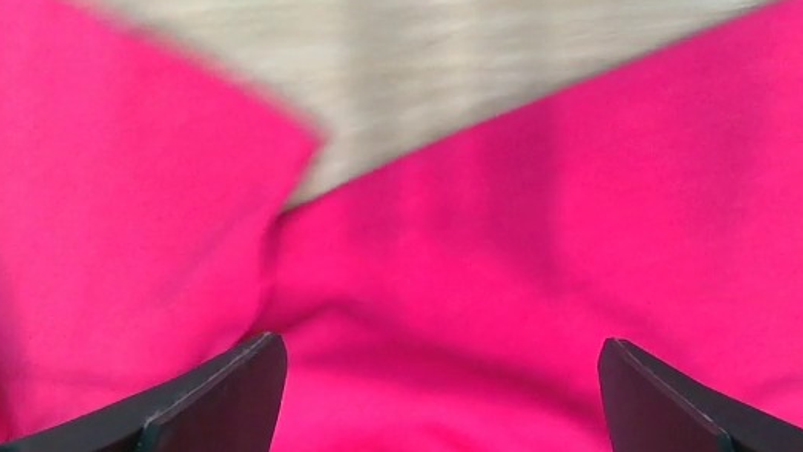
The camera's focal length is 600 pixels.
**Question:** In this picture, the red cloth @ (720, 203) is left of the gripper or right? Answer in JSON.
**Answer:** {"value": "right"}

